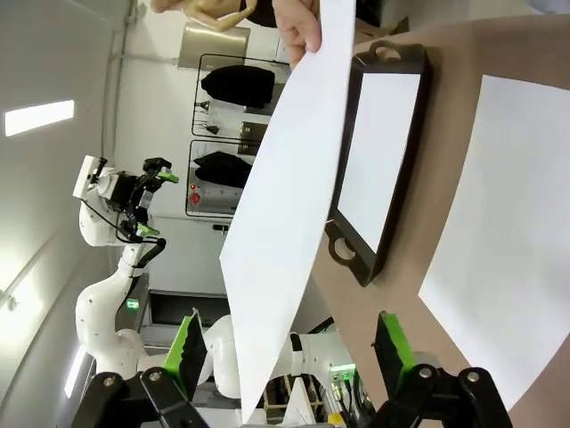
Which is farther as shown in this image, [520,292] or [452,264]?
[452,264]

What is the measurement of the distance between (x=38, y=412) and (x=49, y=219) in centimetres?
179.0

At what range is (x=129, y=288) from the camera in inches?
29.53

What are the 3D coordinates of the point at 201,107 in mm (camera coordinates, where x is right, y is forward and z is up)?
(-1094, 3842, 1503)

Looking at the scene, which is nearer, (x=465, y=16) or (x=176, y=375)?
(x=176, y=375)

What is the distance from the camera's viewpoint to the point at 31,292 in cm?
205.6

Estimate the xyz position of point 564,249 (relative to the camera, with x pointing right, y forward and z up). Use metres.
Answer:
(0.235, 0.198, -0.021)

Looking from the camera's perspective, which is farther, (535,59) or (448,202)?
(448,202)

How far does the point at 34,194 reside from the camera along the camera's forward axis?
6.988 ft

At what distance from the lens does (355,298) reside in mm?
600

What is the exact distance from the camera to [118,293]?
72.4 centimetres

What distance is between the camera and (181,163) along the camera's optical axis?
4.129 metres

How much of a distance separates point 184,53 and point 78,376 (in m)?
4.064

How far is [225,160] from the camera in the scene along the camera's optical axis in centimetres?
410.3

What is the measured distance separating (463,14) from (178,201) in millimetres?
4022

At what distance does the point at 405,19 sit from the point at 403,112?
197.1 centimetres

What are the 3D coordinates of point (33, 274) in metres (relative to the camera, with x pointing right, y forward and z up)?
(-2.182, 2.126, -0.424)

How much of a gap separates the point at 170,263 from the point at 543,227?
4925mm

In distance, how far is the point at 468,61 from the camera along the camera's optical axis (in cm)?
31.6

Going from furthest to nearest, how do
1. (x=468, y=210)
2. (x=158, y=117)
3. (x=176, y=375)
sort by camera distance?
(x=158, y=117) → (x=468, y=210) → (x=176, y=375)

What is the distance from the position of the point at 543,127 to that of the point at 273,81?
3845 mm

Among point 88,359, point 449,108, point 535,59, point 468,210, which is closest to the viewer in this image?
point 535,59

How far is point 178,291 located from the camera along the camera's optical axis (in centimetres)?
486.1
